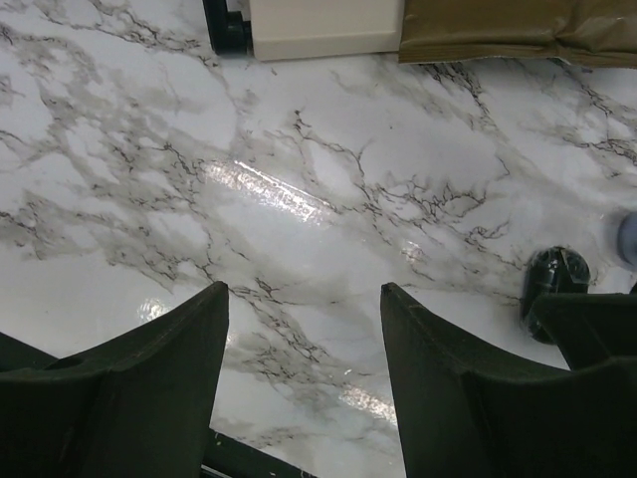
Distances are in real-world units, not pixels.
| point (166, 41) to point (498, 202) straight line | 26 cm. |
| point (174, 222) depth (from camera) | 26 cm. |
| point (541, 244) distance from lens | 28 cm. |
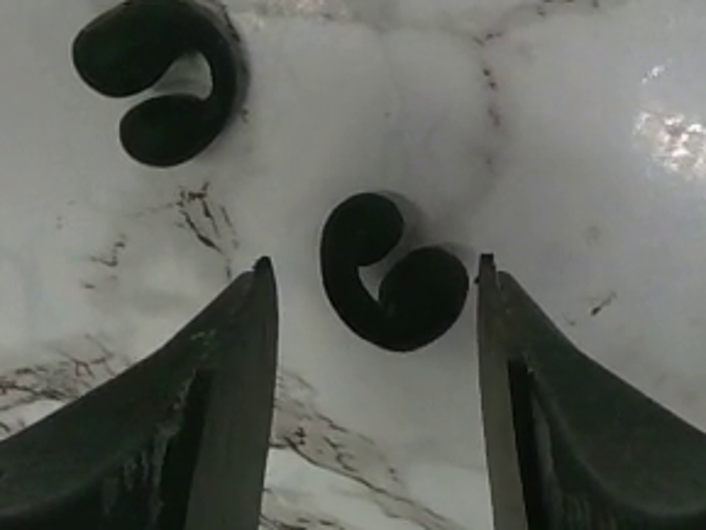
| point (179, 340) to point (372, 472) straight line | 8 cm. |
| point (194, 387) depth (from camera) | 10 cm. |
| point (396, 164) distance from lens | 16 cm. |
